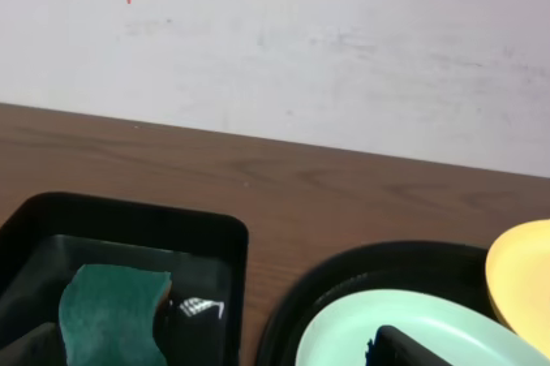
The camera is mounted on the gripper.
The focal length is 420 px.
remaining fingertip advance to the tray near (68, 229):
25.6 cm.
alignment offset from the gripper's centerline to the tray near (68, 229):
Left by 13.4 cm and down by 12.0 cm.
